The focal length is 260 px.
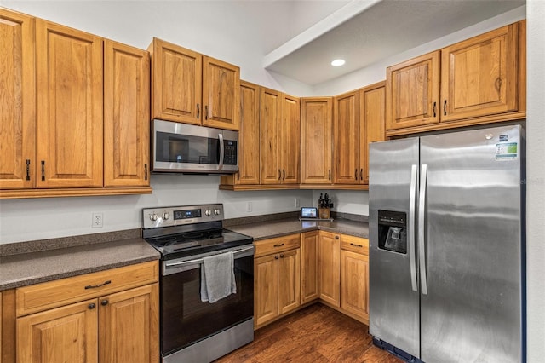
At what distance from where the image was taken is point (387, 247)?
2.16 metres

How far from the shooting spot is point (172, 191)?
2514mm

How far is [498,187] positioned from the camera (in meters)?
1.62

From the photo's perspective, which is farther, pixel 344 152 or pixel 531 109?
pixel 344 152

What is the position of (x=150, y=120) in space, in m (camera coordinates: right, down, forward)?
(-0.99, -0.49, 2.12)

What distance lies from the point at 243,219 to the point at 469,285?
2109 mm

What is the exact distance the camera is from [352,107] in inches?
116

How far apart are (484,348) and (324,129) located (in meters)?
2.39

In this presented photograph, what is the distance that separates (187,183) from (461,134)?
2.31 meters

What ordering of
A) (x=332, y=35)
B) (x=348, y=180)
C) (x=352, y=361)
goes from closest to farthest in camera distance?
(x=352, y=361) → (x=332, y=35) → (x=348, y=180)

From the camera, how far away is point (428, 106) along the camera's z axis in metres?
2.21

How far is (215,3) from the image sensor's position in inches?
110

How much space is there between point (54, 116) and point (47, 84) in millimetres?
197

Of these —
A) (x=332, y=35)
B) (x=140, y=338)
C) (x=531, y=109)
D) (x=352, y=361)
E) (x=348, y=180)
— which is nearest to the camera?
(x=531, y=109)

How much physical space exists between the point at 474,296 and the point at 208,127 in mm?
2362

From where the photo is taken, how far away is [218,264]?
2043 millimetres

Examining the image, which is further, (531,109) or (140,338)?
(140,338)

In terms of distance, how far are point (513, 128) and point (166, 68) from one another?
7.99 feet

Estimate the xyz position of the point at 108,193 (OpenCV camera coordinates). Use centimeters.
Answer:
(-120, 8, 192)

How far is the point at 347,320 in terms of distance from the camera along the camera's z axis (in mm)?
2689

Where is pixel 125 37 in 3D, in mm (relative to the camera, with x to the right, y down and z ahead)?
(-1258, -1229, 2242)

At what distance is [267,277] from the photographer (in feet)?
8.18

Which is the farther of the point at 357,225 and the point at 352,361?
the point at 357,225
